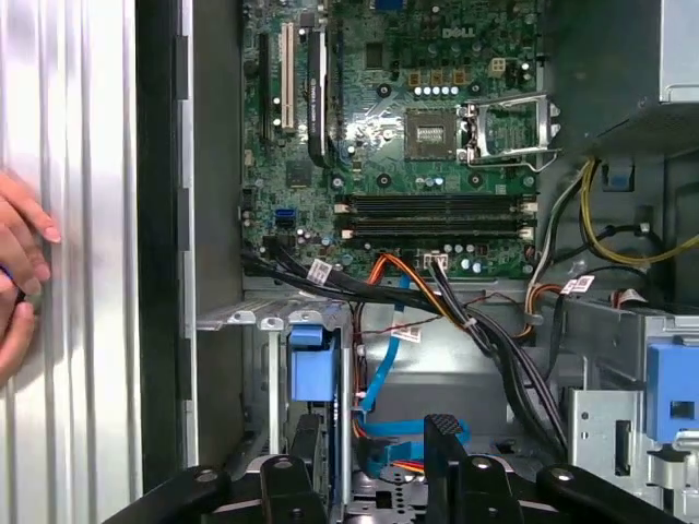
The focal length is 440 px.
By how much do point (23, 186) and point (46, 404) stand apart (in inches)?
8.11

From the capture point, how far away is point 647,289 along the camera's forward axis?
345 millimetres

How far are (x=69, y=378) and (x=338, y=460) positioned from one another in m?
0.305

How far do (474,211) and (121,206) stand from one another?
0.313 m

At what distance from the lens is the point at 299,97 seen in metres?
0.359

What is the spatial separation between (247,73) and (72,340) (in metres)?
0.291

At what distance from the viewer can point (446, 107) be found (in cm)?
35.5

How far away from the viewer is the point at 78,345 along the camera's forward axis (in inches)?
15.83

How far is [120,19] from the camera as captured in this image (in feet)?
1.282

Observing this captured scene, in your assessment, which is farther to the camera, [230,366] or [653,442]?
[230,366]

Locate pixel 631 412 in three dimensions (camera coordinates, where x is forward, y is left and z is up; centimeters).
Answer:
(21.2, -14.1, -7.2)

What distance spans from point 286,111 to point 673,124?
0.859 ft

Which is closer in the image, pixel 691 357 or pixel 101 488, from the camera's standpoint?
pixel 691 357

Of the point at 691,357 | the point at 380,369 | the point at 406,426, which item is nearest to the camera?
the point at 691,357

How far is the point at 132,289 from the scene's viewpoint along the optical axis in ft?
1.302

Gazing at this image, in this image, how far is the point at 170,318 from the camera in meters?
0.214

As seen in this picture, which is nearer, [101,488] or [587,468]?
[587,468]

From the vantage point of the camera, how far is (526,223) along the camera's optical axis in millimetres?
338

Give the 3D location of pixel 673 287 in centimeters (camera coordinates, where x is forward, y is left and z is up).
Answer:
(34.0, -25.9, -1.7)

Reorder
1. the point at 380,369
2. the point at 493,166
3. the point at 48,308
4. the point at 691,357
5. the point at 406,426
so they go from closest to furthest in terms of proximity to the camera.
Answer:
the point at 691,357 < the point at 406,426 < the point at 380,369 < the point at 493,166 < the point at 48,308

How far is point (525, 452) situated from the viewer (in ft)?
1.194

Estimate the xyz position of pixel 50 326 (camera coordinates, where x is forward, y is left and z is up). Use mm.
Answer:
(404, 279, -57)

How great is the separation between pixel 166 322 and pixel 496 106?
0.975 ft
